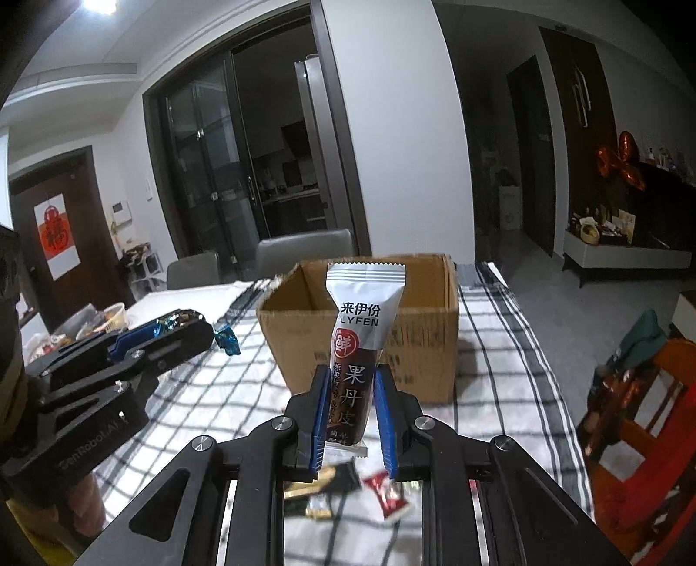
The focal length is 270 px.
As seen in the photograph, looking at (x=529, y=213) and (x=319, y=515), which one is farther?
(x=529, y=213)

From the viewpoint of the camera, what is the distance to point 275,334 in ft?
1.04

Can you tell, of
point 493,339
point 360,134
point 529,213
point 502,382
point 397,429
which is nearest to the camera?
point 397,429

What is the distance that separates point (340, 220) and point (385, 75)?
0.95 m

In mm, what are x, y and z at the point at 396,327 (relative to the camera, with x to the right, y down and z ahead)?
(45, 27, 265)

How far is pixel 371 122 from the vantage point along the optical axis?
115.1 centimetres

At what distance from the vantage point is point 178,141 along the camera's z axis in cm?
146.2

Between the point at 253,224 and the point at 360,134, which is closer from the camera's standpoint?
the point at 360,134

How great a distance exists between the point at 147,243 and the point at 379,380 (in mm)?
2561

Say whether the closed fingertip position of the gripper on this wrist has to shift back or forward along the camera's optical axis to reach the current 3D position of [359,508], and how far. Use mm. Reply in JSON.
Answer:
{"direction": "forward", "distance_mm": 87}

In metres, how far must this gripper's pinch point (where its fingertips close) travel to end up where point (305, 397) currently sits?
0.04

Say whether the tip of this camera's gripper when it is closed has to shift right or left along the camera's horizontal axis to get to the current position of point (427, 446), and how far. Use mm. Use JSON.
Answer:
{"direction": "right", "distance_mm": 22}

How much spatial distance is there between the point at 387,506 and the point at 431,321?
19.1 centimetres

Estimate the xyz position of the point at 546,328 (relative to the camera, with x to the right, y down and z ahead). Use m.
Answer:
(1.222, 0.182, 1.364)

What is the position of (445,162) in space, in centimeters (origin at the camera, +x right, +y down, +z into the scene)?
(47.4, -70.0, 118.2)

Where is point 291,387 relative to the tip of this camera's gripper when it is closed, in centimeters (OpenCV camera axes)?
(-9.0, 9.2, 24.4)

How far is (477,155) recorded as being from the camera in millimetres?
2941

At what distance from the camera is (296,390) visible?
1.222 ft

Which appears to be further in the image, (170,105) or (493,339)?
(170,105)

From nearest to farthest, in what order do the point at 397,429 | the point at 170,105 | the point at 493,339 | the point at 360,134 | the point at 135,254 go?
the point at 397,429 < the point at 493,339 < the point at 360,134 < the point at 170,105 < the point at 135,254

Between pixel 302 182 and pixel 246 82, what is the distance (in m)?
1.78

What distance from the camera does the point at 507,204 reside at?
284.3 centimetres

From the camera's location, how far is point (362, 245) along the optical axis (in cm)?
154.0

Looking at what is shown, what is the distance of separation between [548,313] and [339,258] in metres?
1.56

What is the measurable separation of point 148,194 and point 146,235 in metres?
0.39

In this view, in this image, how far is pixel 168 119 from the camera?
4.441 feet

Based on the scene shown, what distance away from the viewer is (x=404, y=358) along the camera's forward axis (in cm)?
28.4
